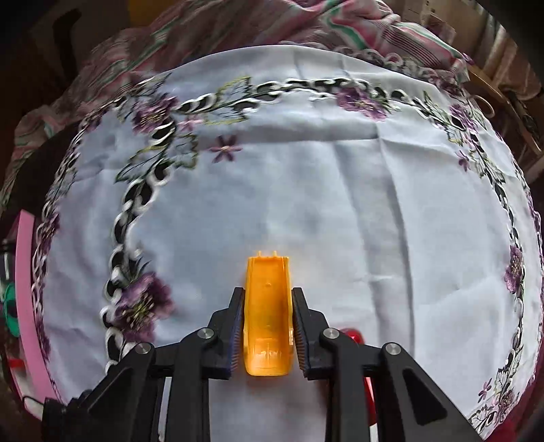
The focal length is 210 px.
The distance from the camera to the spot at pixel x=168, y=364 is 6.1 cm.
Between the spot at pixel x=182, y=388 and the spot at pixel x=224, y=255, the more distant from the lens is the spot at pixel x=224, y=255.
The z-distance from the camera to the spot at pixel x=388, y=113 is 16.8 cm.
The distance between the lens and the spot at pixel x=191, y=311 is 12.9 cm.
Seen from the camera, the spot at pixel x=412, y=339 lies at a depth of 11.1 cm.
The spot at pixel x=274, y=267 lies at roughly 12.0 cm from the camera.
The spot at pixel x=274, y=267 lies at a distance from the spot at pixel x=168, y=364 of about 7.8 cm.
